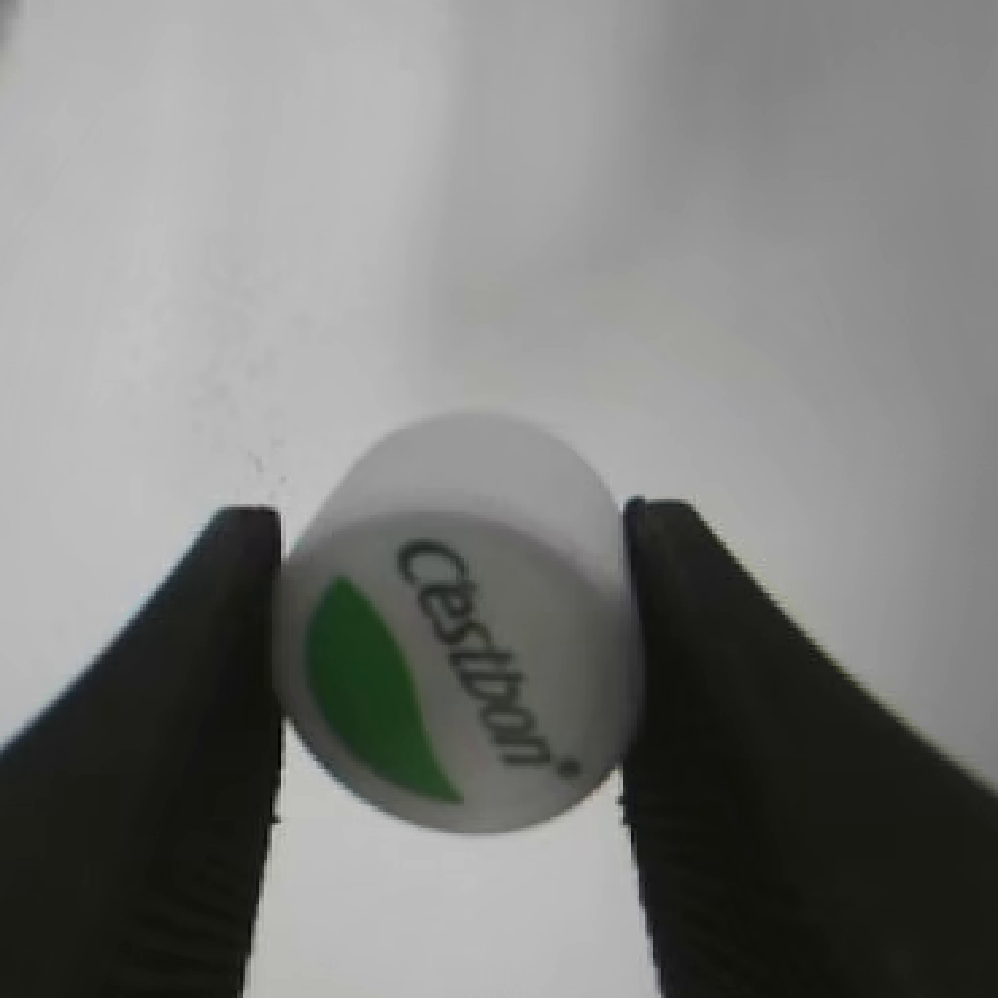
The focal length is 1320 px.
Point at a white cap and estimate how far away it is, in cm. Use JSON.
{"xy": [454, 621], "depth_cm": 9.6}
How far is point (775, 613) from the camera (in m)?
0.10
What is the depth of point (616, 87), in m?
0.17
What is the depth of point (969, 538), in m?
0.18
